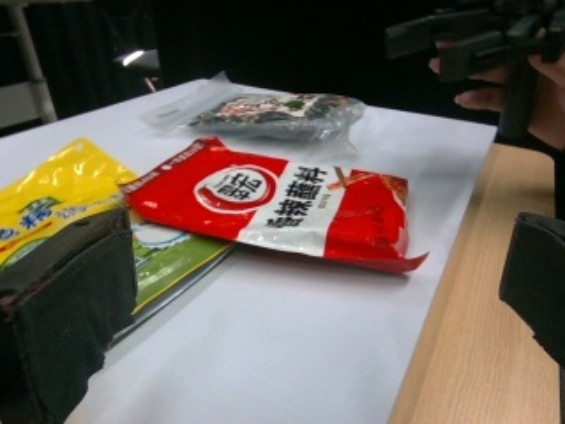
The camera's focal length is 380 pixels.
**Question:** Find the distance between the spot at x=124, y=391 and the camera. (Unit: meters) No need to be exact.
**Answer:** 0.18 m.

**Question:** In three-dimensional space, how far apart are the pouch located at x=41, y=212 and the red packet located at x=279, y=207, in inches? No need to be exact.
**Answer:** 7 in.

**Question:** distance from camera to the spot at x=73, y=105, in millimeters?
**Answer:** 2240 mm.

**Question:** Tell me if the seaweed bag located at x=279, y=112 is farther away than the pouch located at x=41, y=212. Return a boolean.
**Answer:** True

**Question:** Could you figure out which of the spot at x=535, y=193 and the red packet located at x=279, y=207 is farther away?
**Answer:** The spot at x=535, y=193.

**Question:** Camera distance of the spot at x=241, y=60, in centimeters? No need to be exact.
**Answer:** 128 cm.

